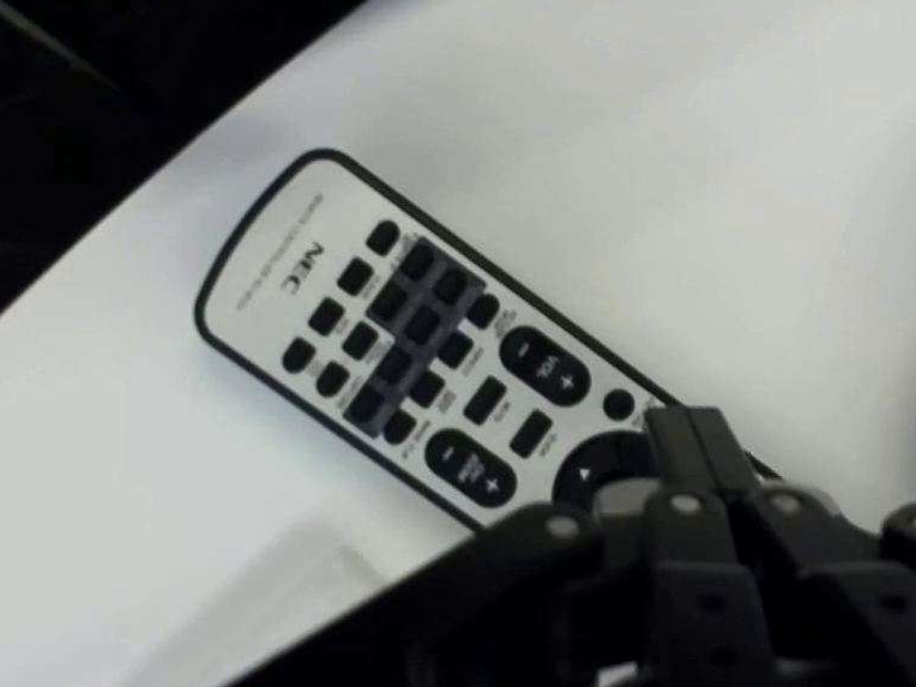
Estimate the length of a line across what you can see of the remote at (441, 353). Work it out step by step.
Actual span: about 4.9 cm
Edges: (367, 455), (501, 272)
Apparent span = sqrt((501 - 367)^2 + (455 - 272)^2) = 227 px
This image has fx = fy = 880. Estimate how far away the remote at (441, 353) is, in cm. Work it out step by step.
Distance = focal length * actual span / apparent span = 880 * 4.9 / 227 = 19.0 cm
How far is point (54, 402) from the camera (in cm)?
20.6
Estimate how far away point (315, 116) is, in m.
0.206
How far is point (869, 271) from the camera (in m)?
0.217
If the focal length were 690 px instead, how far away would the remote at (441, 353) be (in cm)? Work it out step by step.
Distance = focal length * actual span / apparent span = 690 * 4.9 / 227 = 14.9 cm
